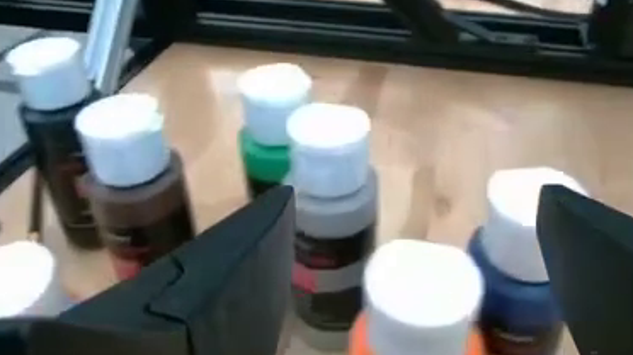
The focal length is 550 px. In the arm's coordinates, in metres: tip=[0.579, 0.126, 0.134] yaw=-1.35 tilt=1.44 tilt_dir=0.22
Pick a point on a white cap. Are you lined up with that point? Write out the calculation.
White cap: at (421, 277)
Spot straight below the gripper: (410, 302)
Offset right in the picture: about 0.003 m
Offset up in the picture: about 0.007 m
Picture right, in the arm's axes = (cos(yaw), sin(yaw)) = (cos(-1.35), sin(-1.35)) = (0.219, -0.976)
Picture up, in the arm's axes = (-sin(yaw), cos(yaw)) = (0.976, 0.219)
Move = offset right * picture right + offset up * picture up = 0.003 * (0.219, -0.976) + 0.007 * (0.976, 0.219) = (0.007, -0.001) m
Target = tip + move = (0.579, 0.126) + (0.007, -0.001) = (0.586, 0.125) m
Distance to move = sqrt(0.007^2 + (-0.001)^2) = 0.007 m
Lined up (within 0.02 m)? 0.007 < 0.02, so yes
